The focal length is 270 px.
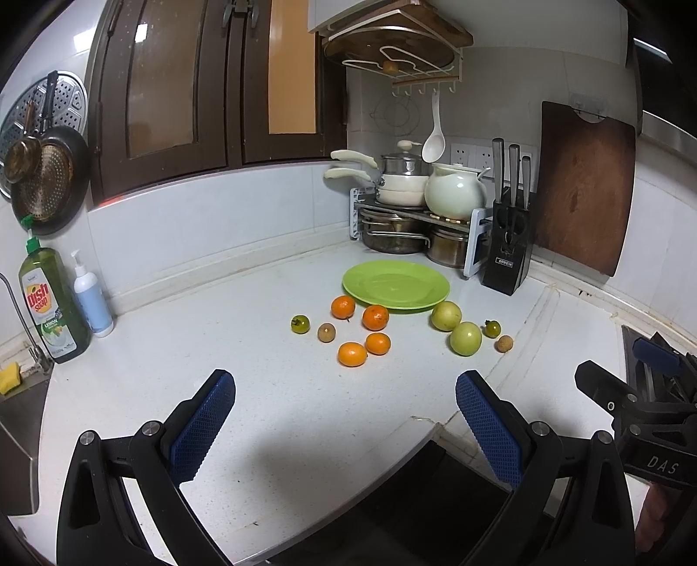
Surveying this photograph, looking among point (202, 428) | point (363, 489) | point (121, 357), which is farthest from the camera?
point (121, 357)

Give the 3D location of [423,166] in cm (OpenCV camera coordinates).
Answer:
(21.3, -35.1, 65.1)

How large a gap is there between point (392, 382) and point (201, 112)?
2.325 feet

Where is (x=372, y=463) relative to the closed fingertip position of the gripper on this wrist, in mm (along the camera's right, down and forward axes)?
(27, 132, 96)

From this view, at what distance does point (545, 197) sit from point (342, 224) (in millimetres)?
597

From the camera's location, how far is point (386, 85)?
2.062ft

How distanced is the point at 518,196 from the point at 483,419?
51.7 centimetres

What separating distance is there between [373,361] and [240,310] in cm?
27.4

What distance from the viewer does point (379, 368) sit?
348 millimetres

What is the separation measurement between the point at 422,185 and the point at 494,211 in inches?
9.22

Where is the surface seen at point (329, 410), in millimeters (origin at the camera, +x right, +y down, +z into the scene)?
(-19, 133, 289)

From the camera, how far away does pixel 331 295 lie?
52.7cm

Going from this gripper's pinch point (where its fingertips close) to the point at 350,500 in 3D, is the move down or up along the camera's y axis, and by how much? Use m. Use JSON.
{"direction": "down", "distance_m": 0.153}

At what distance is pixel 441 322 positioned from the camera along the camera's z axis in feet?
1.313

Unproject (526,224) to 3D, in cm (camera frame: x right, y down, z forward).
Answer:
(35.3, -13.8, 42.4)

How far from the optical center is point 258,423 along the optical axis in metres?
0.267

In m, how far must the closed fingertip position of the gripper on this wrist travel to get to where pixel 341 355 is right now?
0.220

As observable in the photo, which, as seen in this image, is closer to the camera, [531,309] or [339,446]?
[339,446]

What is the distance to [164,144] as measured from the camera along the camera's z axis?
0.456 meters

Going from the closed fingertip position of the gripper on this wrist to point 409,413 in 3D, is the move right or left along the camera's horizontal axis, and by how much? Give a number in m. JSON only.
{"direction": "right", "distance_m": 0.074}

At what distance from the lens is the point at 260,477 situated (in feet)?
0.681

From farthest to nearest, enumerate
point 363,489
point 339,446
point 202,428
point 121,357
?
point 121,357 → point 339,446 → point 363,489 → point 202,428

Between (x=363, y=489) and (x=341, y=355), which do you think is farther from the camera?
(x=341, y=355)

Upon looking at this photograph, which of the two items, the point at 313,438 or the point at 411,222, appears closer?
the point at 313,438

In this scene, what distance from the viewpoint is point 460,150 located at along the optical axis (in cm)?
65.2

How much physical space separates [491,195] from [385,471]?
70.9 centimetres

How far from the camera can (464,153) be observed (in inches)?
25.44
